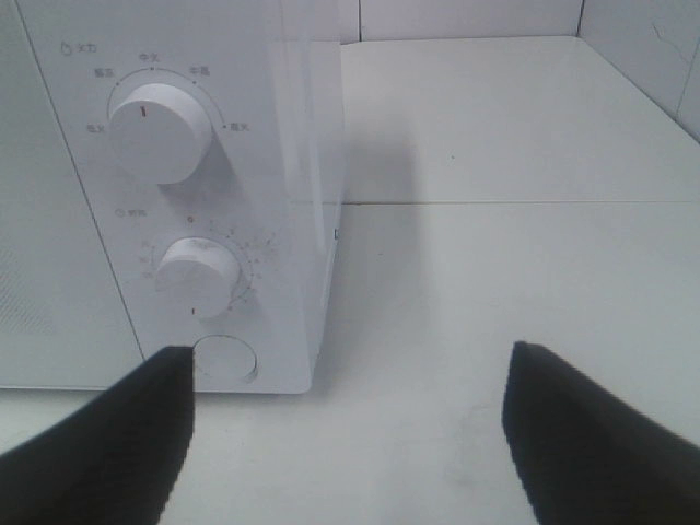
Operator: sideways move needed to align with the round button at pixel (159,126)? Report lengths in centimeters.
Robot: left: 7.1
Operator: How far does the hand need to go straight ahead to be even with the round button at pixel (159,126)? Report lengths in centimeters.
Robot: 11.3
